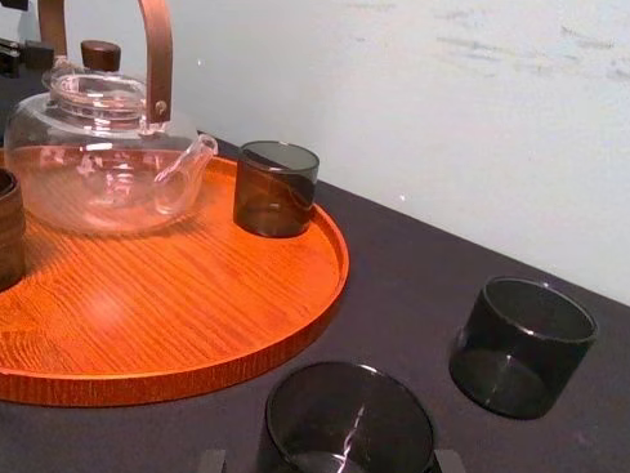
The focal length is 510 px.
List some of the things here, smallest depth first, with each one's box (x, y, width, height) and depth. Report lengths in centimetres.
dark glass cup: [450, 277, 148, 142], 26.8 cm
brown glass cup: [233, 140, 87, 97], 39.1 cm

